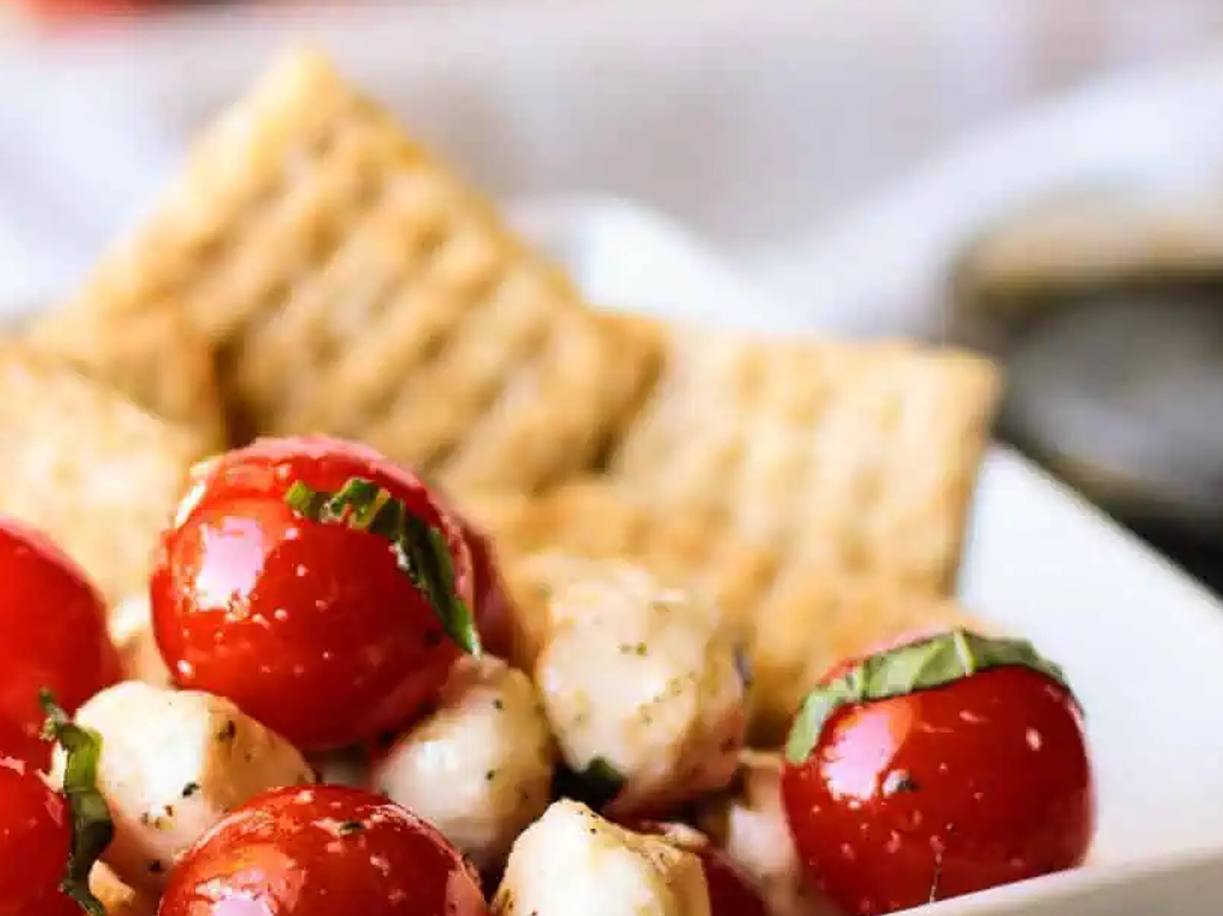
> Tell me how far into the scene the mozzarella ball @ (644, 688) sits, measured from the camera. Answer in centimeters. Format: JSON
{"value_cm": 43.2}
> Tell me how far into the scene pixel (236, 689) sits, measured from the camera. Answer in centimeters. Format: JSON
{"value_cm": 42.9}
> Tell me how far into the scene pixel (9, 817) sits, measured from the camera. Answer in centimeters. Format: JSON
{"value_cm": 41.2}
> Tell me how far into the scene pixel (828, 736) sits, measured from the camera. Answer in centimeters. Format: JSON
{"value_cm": 42.9}
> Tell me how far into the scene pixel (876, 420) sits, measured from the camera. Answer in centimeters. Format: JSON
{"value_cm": 50.5}
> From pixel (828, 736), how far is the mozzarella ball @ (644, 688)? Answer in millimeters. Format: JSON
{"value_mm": 14}
